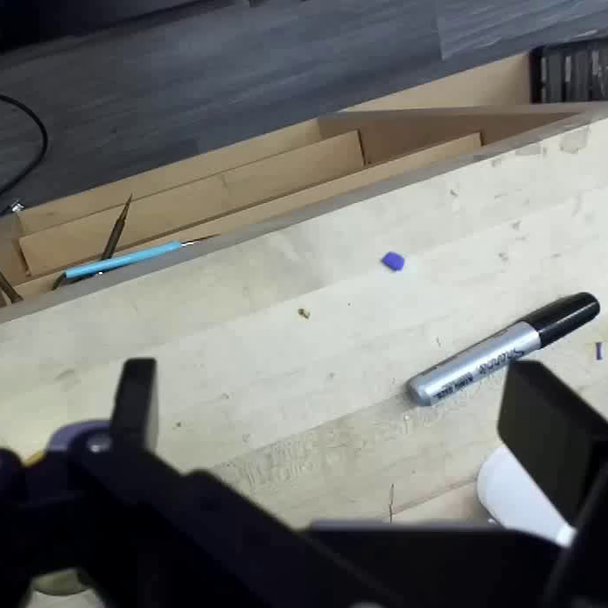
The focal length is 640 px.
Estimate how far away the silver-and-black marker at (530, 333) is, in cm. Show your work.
Physical size ≈ 14.1 cm
Edge pixels: (412, 398), (595, 298)
Size in the image = √((595 − 412)² + (398 − 298)²) = 209 px
Depth = focal length × physical size / size in the image = 640 × 14.1 / 209 = 43.2 cm
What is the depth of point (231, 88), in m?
1.230
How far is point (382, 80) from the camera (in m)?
1.295
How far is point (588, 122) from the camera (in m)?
0.413
